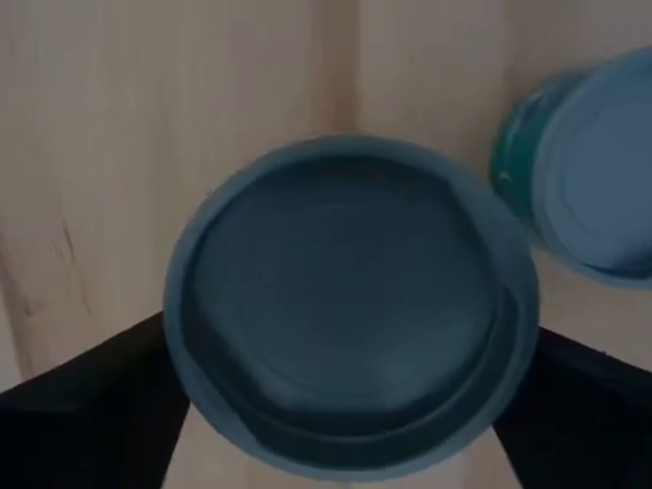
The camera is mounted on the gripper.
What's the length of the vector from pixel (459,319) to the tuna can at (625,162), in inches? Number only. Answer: 3.2
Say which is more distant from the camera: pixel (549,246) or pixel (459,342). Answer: pixel (549,246)
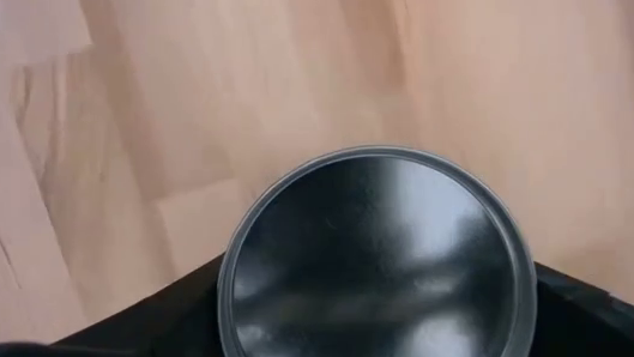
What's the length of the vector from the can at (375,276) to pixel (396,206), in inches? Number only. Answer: 0.6
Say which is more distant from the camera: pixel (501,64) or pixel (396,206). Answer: pixel (501,64)
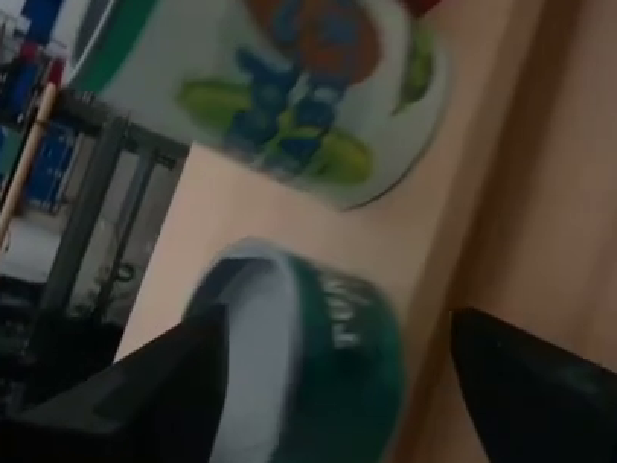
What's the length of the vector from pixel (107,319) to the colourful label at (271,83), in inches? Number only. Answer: 107.5
